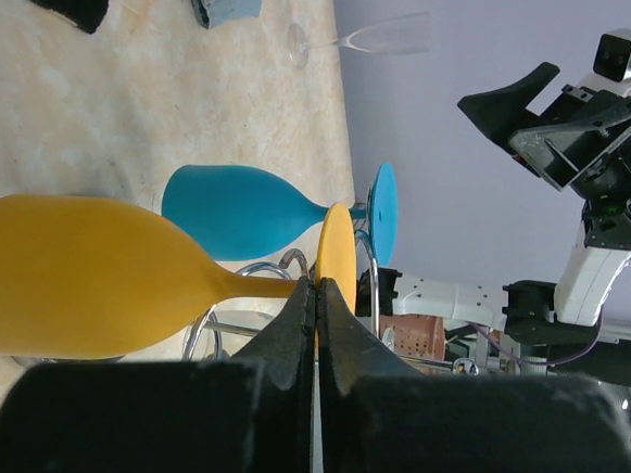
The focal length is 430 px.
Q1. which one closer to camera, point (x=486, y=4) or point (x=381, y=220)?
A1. Point (x=381, y=220).

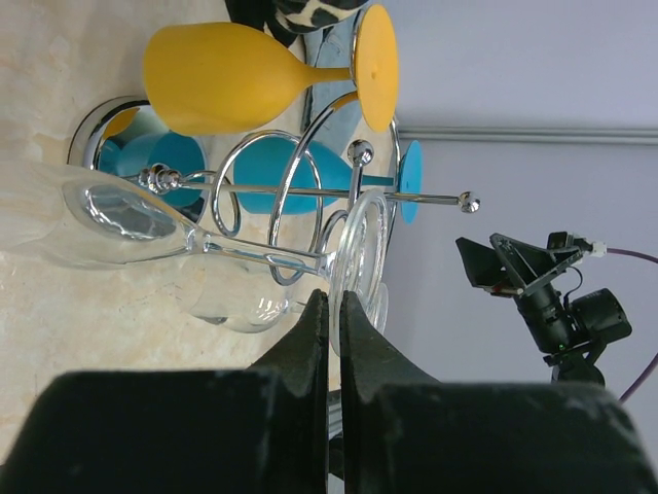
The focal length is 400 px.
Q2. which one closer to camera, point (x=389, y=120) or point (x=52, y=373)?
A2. Point (x=389, y=120).

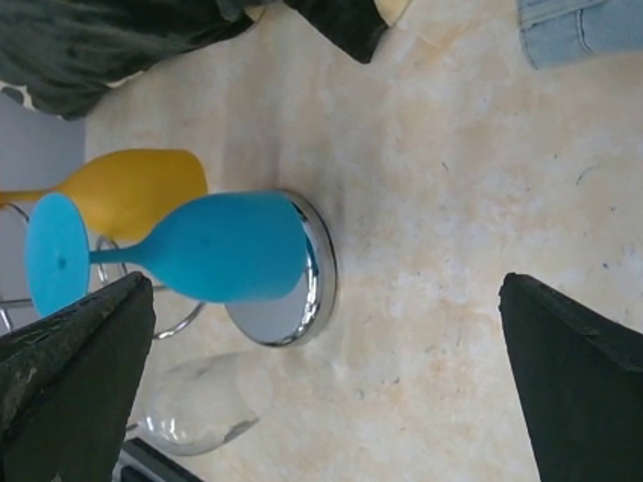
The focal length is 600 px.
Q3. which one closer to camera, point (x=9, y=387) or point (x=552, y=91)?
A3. Point (x=9, y=387).

